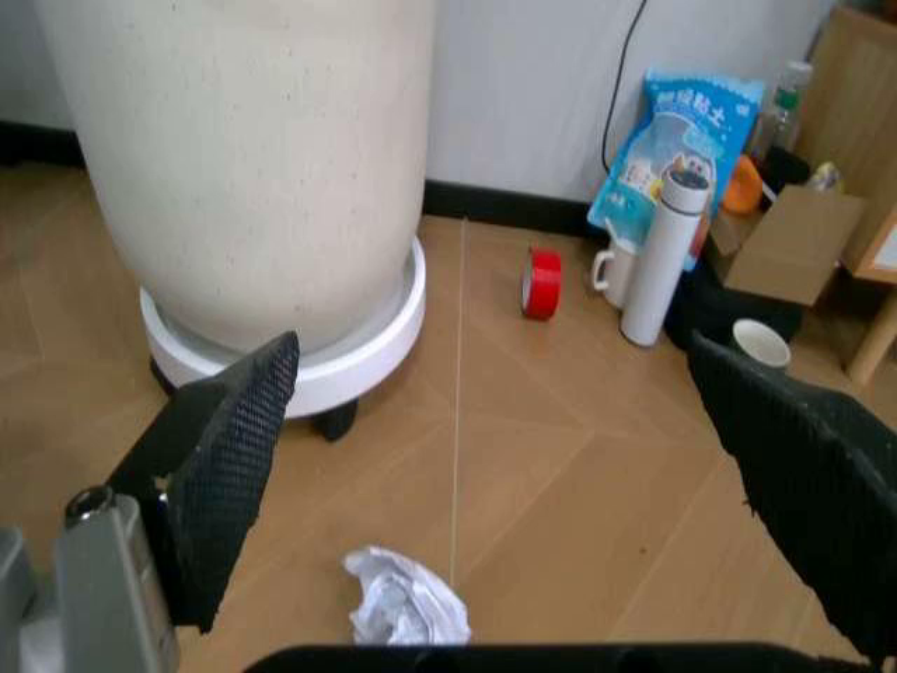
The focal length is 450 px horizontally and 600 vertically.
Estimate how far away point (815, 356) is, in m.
0.813
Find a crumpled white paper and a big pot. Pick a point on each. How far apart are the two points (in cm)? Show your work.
Crumpled white paper: at (407, 602), depth ≈ 41.4 cm
Big pot: at (251, 154), depth ≈ 39.2 cm
Difference in the image plane ≈ 32.9 cm
Depth difference = 41.4 − 39.2 = 2.2 cm
Total distance = √(difference in the image plane² + depth difference²) = √(32.9² + 2.2²) = 33.0 cm
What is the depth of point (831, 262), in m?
0.679
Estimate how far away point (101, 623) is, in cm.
5.6
